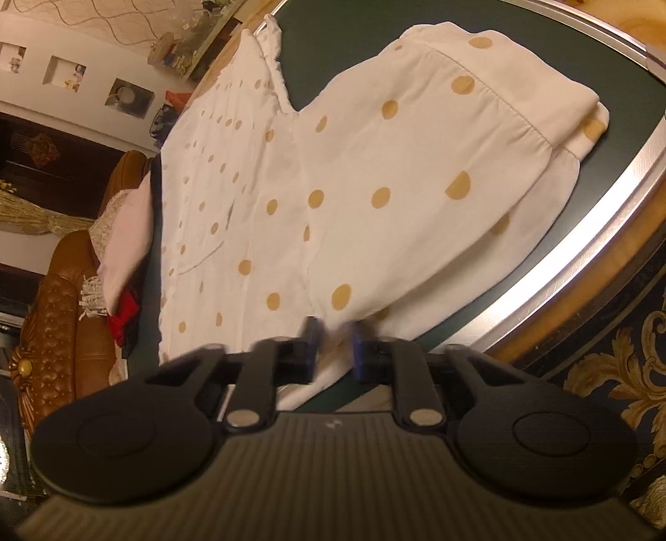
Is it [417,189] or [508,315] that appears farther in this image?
[417,189]

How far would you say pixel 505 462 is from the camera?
0.132 feet

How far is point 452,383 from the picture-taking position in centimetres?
7.5

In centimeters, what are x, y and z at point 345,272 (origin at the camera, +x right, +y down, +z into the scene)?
(0.4, 0.4, 16.6)

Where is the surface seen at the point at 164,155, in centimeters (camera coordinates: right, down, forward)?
(-31.7, -20.1, 48.1)

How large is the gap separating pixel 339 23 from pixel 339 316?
28.8cm

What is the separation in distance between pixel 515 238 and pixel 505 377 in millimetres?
68

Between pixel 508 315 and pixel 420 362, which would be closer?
pixel 420 362

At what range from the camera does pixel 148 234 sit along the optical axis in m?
0.54

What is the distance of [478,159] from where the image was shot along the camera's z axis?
0.12 m

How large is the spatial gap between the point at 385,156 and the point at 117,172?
1820 mm

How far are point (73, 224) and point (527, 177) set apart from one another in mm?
3162

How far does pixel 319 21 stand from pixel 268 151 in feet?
0.61

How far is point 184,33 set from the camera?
1.40m

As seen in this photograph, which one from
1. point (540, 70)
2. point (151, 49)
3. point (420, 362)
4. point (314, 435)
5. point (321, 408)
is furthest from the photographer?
point (151, 49)

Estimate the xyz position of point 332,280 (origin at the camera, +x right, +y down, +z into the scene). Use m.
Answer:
(-0.002, 0.008, 0.171)

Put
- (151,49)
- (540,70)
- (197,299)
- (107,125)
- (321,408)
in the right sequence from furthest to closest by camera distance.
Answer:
(107,125)
(151,49)
(197,299)
(321,408)
(540,70)

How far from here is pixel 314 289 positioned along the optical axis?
18.0cm

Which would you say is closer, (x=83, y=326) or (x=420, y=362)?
(x=420, y=362)

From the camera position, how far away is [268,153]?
0.846ft

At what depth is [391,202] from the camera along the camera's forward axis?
0.510 feet

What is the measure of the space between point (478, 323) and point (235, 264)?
0.665 feet

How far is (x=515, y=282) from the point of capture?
0.375 feet
